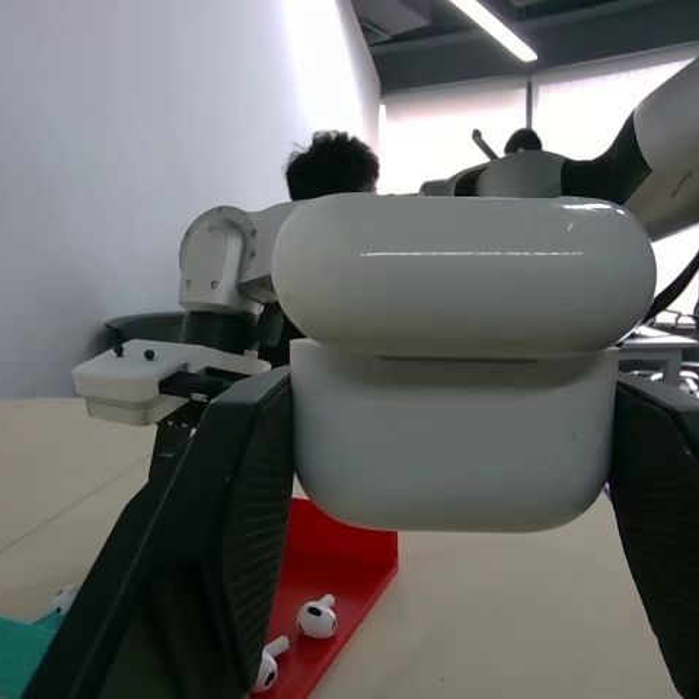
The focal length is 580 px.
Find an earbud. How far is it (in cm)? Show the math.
Location: (316, 619)
Edge pixels: (297, 616), (335, 616)
Apparent size = 335 - 297 = 38 px
Physical size ≈ 1.9 cm
Distance = focal length · physical size / apparent size = 580 · 1.9 / 38 = 29.0 cm
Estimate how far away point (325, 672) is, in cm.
27.0
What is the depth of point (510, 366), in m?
0.083
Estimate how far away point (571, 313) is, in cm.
7.4
